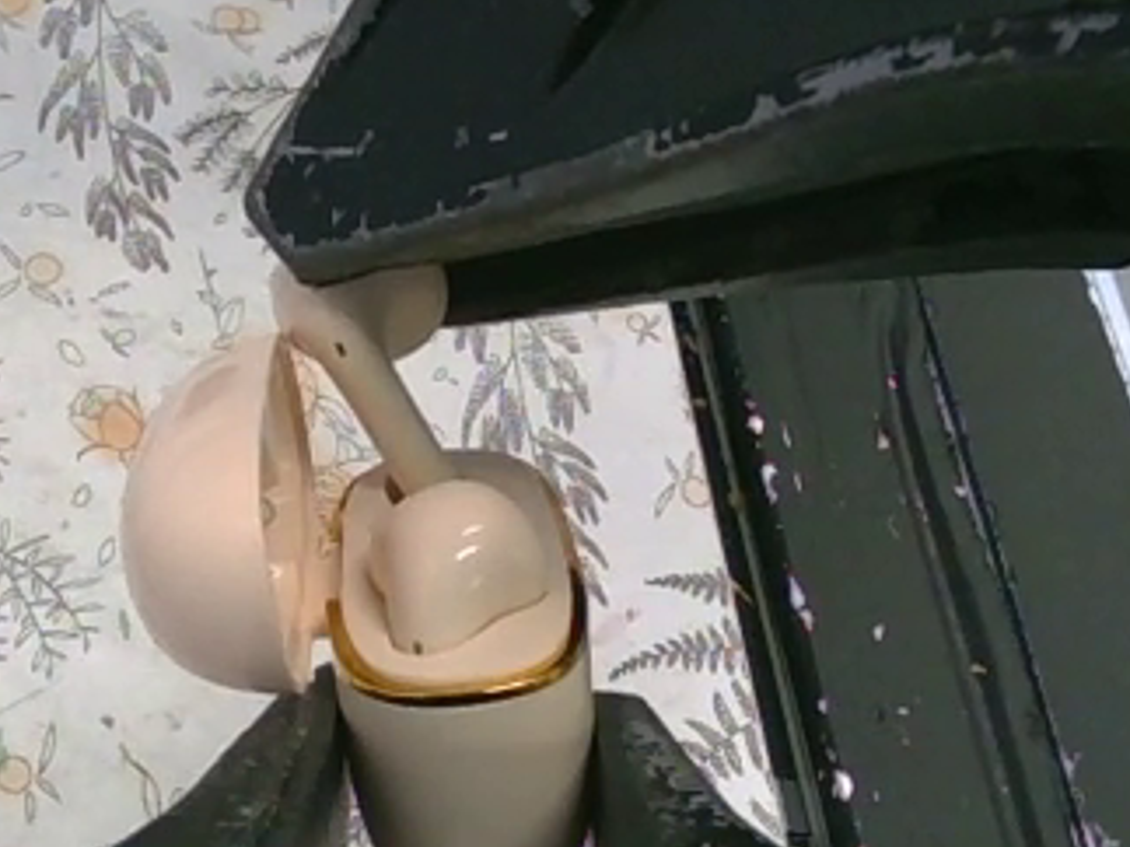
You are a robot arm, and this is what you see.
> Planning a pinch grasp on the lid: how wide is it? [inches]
Around 0.6 in.
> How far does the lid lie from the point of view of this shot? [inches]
Around 4.6 in.
